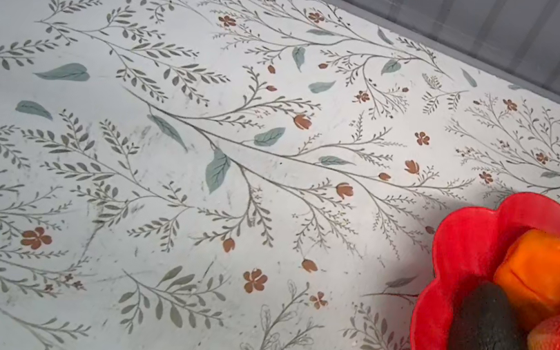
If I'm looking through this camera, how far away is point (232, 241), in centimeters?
Point (232, 241) appears at a camera distance of 35.4 centimeters.
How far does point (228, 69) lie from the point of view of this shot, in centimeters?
The z-distance from the camera to point (228, 69) is 45.2 centimeters.
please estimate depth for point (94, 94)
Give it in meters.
The distance from the camera to point (94, 94) is 0.413 meters.
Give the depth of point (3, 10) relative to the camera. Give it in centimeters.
Seen from the camera, point (3, 10) lies at a depth of 44.9 centimeters.
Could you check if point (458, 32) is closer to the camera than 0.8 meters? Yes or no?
Yes
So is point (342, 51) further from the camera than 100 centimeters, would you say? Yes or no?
No
